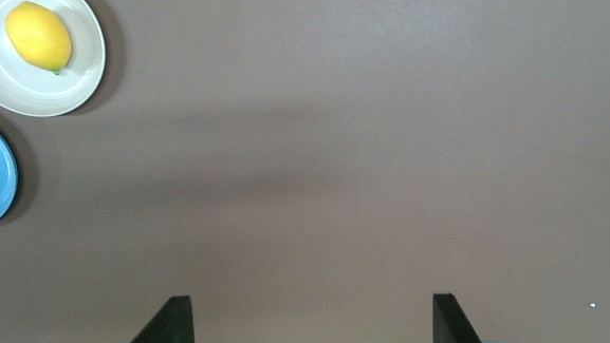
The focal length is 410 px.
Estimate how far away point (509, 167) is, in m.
0.615
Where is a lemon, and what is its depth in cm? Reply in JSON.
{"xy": [38, 36], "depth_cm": 50.7}
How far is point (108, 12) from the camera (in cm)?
56.3
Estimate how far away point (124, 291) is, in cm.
64.7
